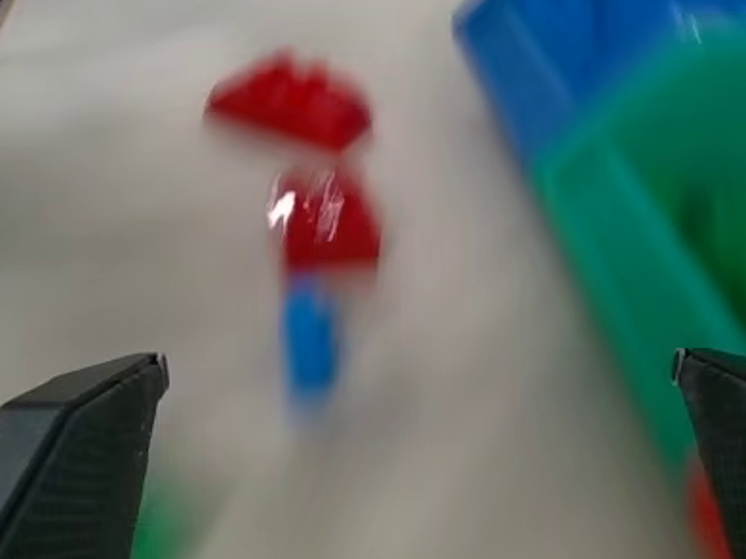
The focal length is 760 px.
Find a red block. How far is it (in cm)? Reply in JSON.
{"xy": [309, 103], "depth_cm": 29.1}
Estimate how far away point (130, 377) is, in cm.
8.9
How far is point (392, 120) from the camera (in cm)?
31.5
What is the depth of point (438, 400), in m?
0.20
